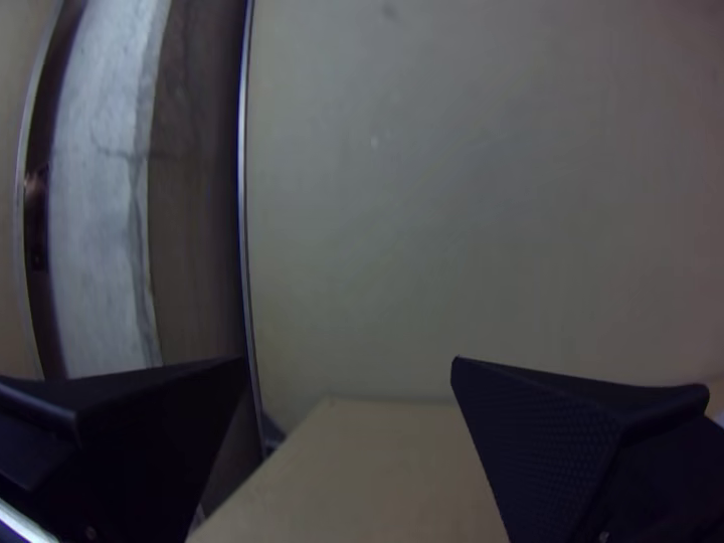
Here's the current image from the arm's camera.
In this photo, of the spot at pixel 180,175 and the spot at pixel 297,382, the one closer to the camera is the spot at pixel 180,175.
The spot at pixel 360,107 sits 23.2 inches from the camera.
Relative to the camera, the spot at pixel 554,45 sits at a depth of 19.0 inches.
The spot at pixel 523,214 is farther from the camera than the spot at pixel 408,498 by 8.3 inches.
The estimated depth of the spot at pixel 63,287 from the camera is 22.5 inches.
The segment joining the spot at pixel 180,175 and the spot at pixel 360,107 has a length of 13.7 inches.
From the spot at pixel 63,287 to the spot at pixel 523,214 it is 37.5 inches.
